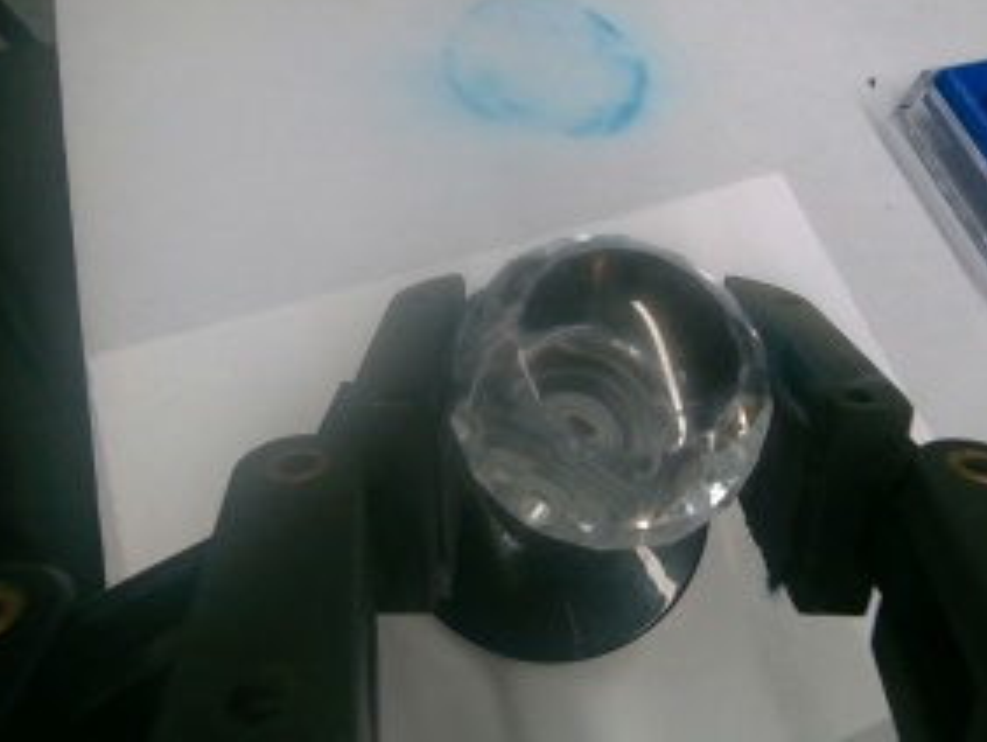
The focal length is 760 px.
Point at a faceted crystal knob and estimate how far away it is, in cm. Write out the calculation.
Pixel: (610, 369)
Edge pixels: (456, 393), (768, 393)
Size in pixels = 768 - 456 = 312 px
Actual size ≈ 3.5 cm
Depth = focal length · actual size / size in pixels = 760 · 3.5 / 312 = 8.5 cm
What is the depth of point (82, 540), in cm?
13.1
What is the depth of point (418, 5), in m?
0.186
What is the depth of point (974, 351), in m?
0.161
